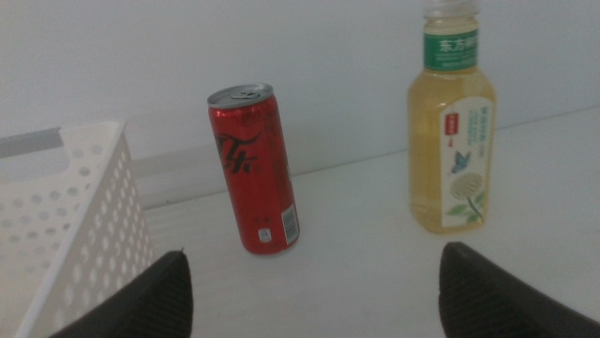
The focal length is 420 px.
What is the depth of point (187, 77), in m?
0.445
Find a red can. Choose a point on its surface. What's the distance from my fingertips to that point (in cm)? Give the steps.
Where the fingertips would meet: pixel (314, 280), depth ≈ 11.9 cm
Red can: pixel (242, 104), depth ≈ 30.7 cm
Ahead = object depth − fingertip depth = 30.7 − 11.9 = 18.8 cm
Right of the fingertips ≈ -4.6 cm
Down from the fingertips ≈ -7.8 cm
Total distance = √(ahead² + right² + down²) = √(18.8² + (-4.6)² + (-7.8)²) = 20.9 cm
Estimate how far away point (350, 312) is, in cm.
32.1
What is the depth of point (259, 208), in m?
0.355
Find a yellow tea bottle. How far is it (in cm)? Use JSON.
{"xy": [451, 92], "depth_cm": 31.9}
